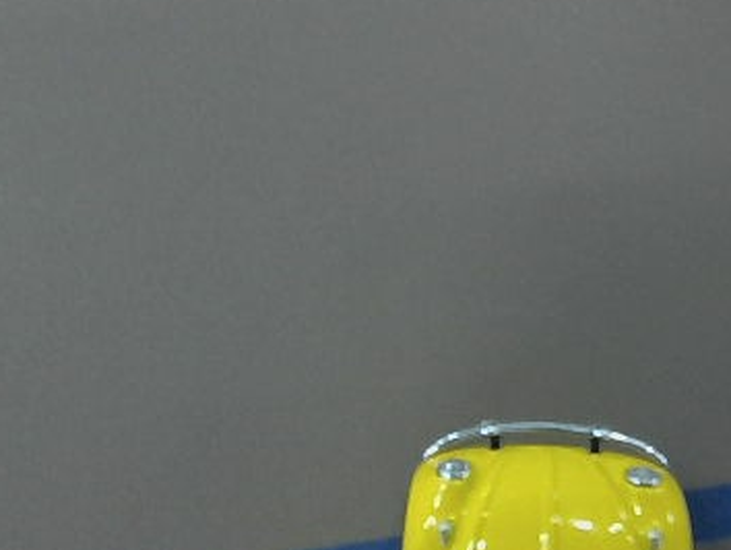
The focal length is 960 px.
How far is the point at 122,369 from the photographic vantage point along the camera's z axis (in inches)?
7.29

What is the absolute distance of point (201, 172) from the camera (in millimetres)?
191

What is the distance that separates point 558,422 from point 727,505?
3.6 cm

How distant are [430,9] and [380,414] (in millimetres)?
82

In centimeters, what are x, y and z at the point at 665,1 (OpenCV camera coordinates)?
(6.2, -5.7, 19.3)

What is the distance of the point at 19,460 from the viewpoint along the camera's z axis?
182 millimetres

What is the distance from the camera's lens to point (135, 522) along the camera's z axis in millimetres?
179

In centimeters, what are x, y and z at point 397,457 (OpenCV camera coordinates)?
(0.6, 3.4, 18.0)

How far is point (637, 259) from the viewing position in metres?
0.184

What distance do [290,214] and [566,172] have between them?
5.5 cm

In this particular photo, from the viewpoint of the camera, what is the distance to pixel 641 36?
7.57 inches

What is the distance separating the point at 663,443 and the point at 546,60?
0.079m

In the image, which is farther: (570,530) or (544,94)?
(544,94)

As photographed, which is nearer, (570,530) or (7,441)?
(570,530)

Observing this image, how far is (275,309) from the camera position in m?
0.186

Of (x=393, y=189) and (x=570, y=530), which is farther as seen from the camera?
(x=393, y=189)

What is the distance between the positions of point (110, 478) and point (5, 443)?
0.020 meters

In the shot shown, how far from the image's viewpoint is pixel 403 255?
0.186 meters

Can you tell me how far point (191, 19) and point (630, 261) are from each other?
3.92 inches

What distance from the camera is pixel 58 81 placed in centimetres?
19.5

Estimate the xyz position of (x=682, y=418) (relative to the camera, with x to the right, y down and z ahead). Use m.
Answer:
(0.061, 0.028, 0.179)
